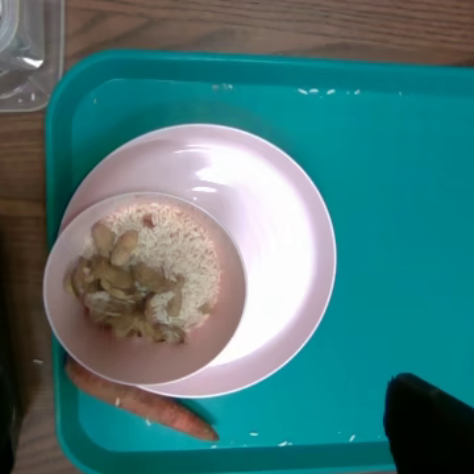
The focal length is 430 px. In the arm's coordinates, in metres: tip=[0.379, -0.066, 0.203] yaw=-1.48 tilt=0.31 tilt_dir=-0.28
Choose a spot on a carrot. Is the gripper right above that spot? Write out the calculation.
Carrot: pixel (153, 407)
Where the gripper would land: (167, 242)
Gap right in the image: about -0.010 m
Gap up in the image: about -0.118 m
Image right, in the arm's axes = (cos(yaw), sin(yaw)) = (cos(-1.48), sin(-1.48)) = (0.091, -0.996)
Image up, in the arm's axes = (-sin(yaw), cos(yaw)) = (0.996, 0.091)
Move = gap right * image right + gap up * image up = -0.010 * (0.091, -0.996) + (-0.118) * (0.996, 0.091) = (-0.118, -0.001) m
New position = tip + move = (0.379, -0.066) + (-0.118, -0.001) = (0.261, -0.067) m
Distance to move = sqrt((-0.118)^2 + (-0.001)^2) = 0.118 m
Lined up (within 0.02 m)? 0.118 >= 0.02, so no
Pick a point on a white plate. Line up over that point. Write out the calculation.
White plate: pixel (212, 165)
Where the gripper would land: (167, 242)
Gap right in the image: about 0.032 m
Gap up in the image: about 0.049 m
Image right, in the arm's axes = (cos(yaw), sin(yaw)) = (cos(-1.48), sin(-1.48)) = (0.091, -0.996)
Image up, in the arm's axes = (-sin(yaw), cos(yaw)) = (0.996, 0.091)
Move = gap right * image right + gap up * image up = 0.032 * (0.091, -0.996) + 0.049 * (0.996, 0.091) = (0.052, -0.027) m
New position = tip + move = (0.379, -0.066) + (0.052, -0.027) = (0.431, -0.093) m
Distance to move = sqrt(0.052^2 + (-0.027)^2) = 0.059 m
Lined up before moving (within 0.02 m)? 0.059 >= 0.02, so no
